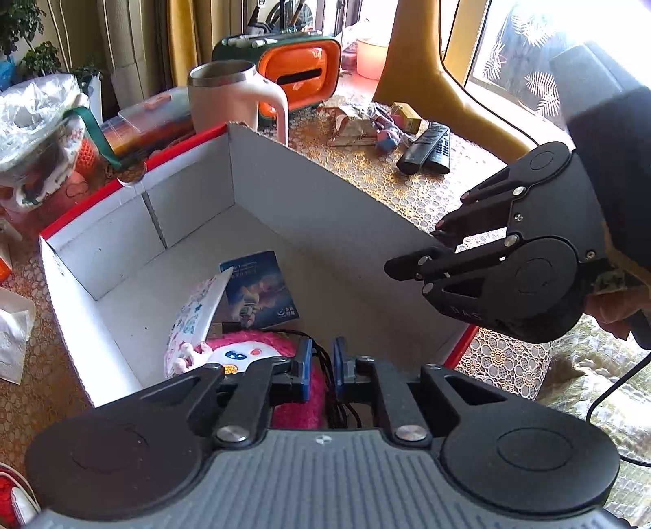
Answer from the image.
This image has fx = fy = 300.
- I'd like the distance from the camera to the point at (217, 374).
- approximately 8.6 cm
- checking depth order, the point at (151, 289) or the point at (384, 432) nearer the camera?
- the point at (384, 432)
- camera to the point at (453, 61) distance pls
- approximately 80.6 cm
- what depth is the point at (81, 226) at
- approximately 19.2 cm
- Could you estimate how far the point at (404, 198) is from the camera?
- approximately 37.7 cm
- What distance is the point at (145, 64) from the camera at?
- approximately 108.7 cm
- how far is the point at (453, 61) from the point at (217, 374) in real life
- approximately 116.1 cm
